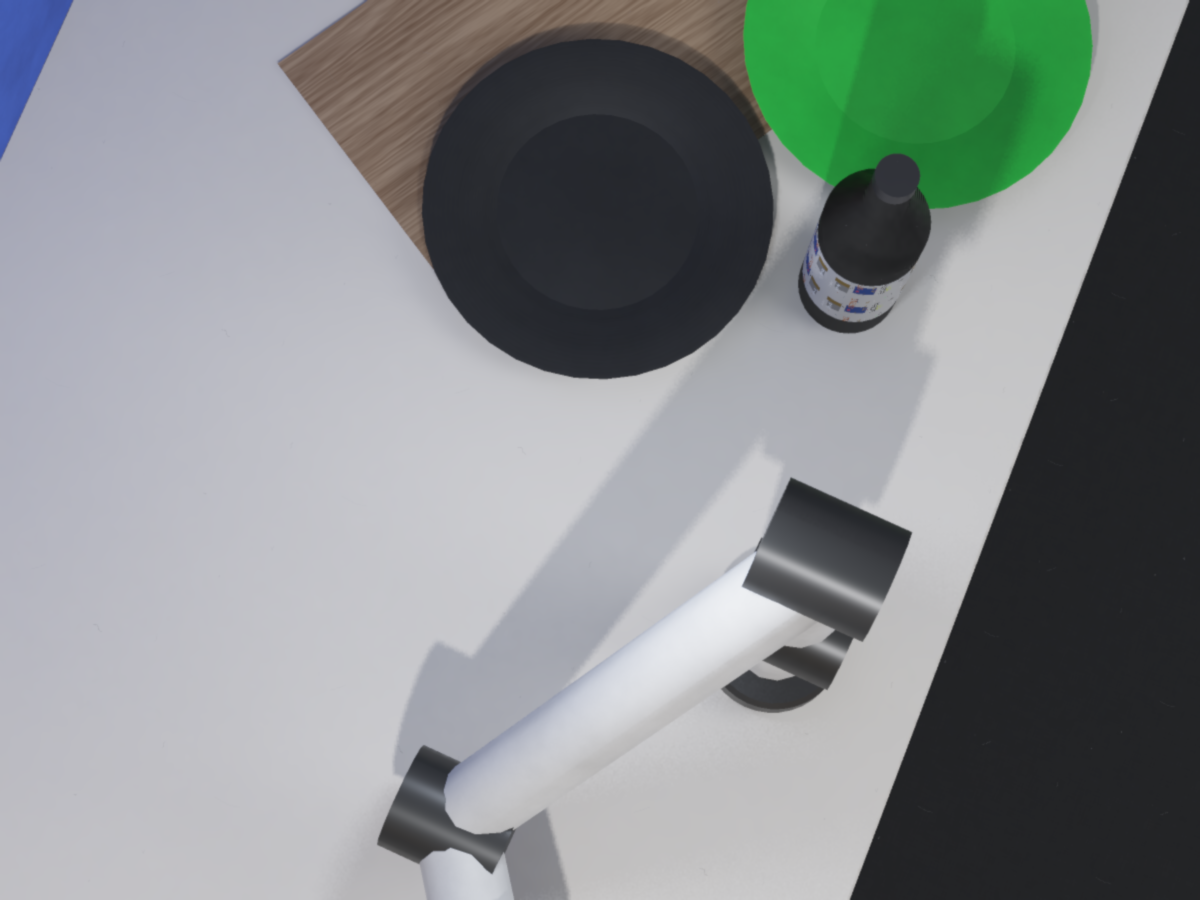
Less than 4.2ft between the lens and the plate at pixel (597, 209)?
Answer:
no
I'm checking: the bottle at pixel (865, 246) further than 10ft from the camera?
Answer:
no
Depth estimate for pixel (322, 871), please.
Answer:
7.0ft
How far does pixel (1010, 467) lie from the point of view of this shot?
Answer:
7.2ft
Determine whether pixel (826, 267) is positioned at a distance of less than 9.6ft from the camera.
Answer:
yes
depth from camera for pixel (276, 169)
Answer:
7.3ft
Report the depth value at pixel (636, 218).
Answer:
7.3ft
